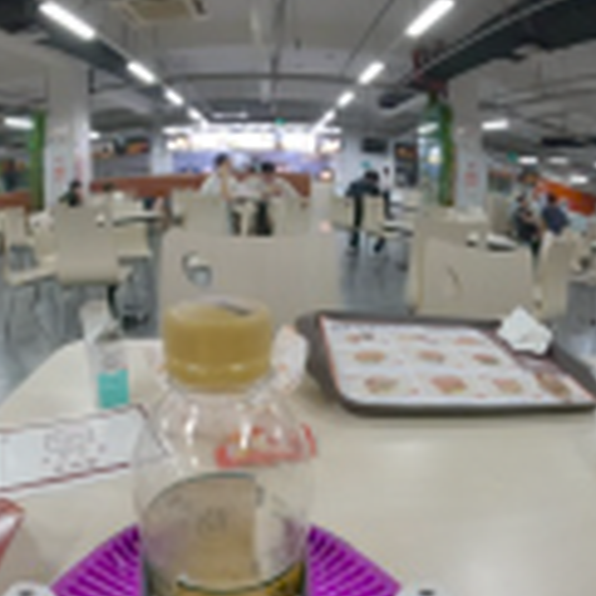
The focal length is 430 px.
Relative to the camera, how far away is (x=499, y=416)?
1.400ft

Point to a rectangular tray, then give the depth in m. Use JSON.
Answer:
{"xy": [450, 366], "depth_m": 0.531}

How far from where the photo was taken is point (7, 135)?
6181 mm

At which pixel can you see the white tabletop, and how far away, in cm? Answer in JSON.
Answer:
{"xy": [514, 504], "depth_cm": 28.7}

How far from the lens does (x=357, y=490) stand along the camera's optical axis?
1.002 ft

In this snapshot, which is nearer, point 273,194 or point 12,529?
point 12,529

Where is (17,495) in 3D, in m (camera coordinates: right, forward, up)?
(-0.211, 0.250, -0.146)

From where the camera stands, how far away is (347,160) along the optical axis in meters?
7.773

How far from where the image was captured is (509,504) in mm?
287

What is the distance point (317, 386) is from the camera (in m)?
0.475

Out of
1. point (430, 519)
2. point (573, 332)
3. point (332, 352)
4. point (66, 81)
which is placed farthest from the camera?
point (66, 81)

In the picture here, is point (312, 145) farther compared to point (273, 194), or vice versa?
point (312, 145)

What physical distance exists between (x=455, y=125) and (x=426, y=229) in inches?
228.21

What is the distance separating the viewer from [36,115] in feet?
19.331

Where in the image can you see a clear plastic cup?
(219,337)

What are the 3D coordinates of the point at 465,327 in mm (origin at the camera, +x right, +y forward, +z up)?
(284, 687, -41)

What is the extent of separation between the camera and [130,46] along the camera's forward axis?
5113 mm

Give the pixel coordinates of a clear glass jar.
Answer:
[219,563]

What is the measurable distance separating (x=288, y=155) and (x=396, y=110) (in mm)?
2384

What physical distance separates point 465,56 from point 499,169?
2.677 metres

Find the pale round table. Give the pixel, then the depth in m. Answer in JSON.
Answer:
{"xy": [514, 554], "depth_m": 0.235}

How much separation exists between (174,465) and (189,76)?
26.581 ft
